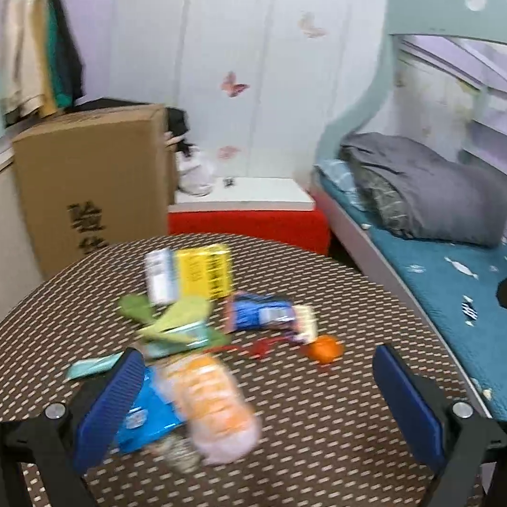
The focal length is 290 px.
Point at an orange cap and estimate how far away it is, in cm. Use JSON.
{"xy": [325, 348], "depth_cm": 28.3}
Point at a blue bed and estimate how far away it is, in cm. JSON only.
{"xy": [468, 293], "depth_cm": 86.7}
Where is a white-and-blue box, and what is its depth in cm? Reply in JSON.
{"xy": [159, 276], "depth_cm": 31.3}
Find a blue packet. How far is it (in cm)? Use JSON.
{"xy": [260, 314], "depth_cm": 30.1}
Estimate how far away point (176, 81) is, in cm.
112.2
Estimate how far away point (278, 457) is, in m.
0.199
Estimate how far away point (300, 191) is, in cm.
143.2
